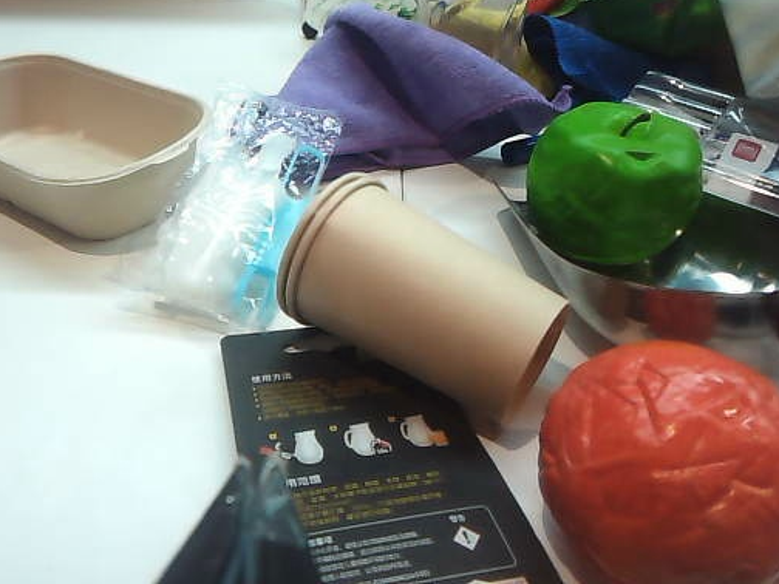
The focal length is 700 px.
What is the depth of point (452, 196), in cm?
42.1
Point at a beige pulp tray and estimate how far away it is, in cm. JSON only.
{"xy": [53, 139], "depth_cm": 47.3}
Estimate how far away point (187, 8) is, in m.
0.717
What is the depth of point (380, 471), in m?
0.250
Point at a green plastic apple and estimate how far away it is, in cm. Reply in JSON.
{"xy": [612, 181], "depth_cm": 32.0}
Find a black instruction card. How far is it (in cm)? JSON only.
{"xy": [370, 461], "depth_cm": 25.4}
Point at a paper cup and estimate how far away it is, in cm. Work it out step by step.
Pixel: (427, 295)
Endpoints: (394, 367), (471, 244)
Apparent size = √((471 − 394)² + (367 − 244)²) = 145 px
True size ≈ 5.7 cm
Distance = focal length × true size / apparent size = 700 × 5.7 / 145 = 27.5 cm
